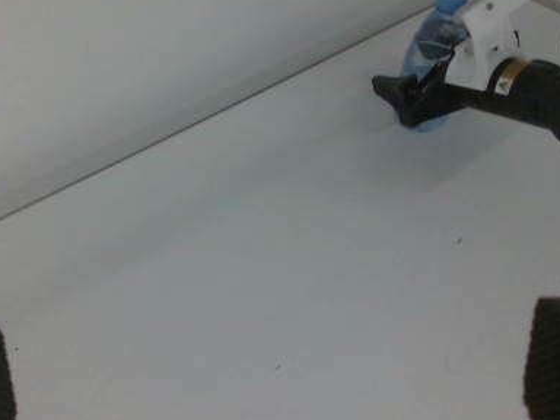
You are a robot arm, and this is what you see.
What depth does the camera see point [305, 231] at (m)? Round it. Approx. 0.65 metres
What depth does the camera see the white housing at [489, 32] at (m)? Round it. Approx. 0.59 metres
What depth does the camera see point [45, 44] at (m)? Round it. Approx. 0.62 metres
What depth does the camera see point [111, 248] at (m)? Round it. Approx. 0.62 metres
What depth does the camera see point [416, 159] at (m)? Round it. Approx. 0.71 metres
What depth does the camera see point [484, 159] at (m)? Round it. Approx. 0.71 metres
